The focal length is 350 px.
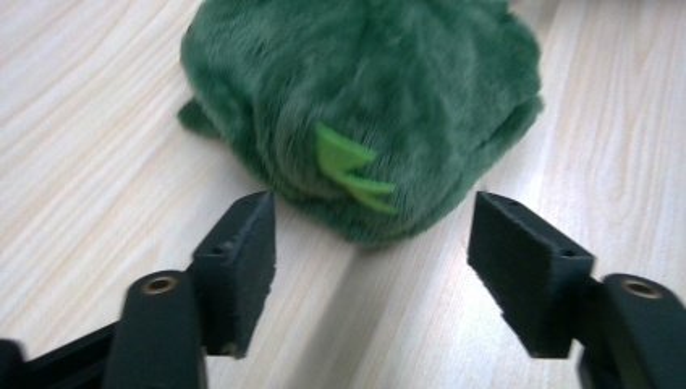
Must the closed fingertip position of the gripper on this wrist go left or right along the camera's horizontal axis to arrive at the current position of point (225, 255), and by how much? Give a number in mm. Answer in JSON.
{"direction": "left", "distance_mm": 32}

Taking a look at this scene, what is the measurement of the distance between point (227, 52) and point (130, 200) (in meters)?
0.084

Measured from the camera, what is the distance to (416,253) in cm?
16.0

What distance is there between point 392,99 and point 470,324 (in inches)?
3.90

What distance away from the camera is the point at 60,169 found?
6.74 inches

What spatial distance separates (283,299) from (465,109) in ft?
0.349

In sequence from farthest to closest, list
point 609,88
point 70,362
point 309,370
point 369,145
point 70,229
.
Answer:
point 609,88, point 70,229, point 309,370, point 369,145, point 70,362

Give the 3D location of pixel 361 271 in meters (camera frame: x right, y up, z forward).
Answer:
(0.008, -0.034, 0.156)

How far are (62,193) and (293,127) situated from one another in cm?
12.9

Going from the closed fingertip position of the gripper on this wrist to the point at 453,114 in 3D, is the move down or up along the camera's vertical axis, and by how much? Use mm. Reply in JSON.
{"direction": "up", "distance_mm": 37}

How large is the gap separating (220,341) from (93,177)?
0.477ft

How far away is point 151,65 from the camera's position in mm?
202

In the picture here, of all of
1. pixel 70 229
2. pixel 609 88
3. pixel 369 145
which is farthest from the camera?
pixel 609 88

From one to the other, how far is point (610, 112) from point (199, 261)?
231 millimetres

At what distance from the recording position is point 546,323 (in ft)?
0.236

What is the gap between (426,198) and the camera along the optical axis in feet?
0.422

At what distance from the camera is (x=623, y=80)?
210 millimetres

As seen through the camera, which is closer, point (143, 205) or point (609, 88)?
point (143, 205)

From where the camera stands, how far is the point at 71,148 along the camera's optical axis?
177 millimetres

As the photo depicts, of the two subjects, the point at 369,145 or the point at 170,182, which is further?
the point at 170,182

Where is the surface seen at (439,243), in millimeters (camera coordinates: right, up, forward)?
(44, -23, 162)

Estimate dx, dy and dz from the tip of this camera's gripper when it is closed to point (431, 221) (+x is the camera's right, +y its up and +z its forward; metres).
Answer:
(0.026, -0.003, 0.031)

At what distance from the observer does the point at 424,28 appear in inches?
4.97

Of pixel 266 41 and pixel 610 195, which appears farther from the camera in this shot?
pixel 610 195

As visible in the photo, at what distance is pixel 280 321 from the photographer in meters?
0.146

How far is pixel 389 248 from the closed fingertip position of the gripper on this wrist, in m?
0.051

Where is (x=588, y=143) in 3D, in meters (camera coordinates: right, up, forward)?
(0.133, 0.028, 0.189)
